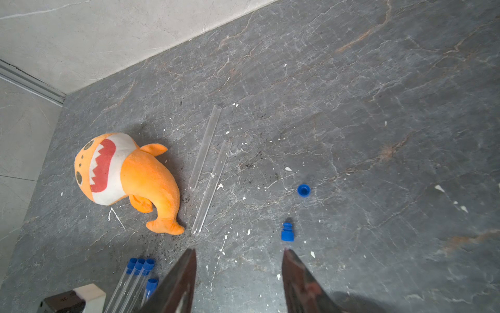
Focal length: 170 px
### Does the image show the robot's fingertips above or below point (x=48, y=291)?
In the image, the robot's fingertips are above point (x=48, y=291).

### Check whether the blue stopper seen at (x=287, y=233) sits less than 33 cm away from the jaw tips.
Yes.

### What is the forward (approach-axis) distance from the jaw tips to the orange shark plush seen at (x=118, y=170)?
Approximately 17.4 cm.

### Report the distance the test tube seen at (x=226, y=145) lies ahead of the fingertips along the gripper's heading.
21.5 cm forward.

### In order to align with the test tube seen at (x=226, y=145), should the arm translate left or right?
Going by the photo, left.

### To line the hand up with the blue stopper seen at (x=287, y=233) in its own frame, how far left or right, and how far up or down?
The gripper should go 5.8 cm right and 9.2 cm down.

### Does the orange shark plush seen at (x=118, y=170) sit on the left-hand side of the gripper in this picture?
Yes.

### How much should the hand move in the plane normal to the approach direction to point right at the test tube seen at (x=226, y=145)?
The in-plane displacement from the gripper axis to the test tube seen at (x=226, y=145) amounts to 2.7 cm left and 3.0 cm down.

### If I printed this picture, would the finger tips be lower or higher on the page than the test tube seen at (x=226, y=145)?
In the picture, the finger tips appear lower than the test tube seen at (x=226, y=145).

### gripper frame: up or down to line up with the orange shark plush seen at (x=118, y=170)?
Move down.

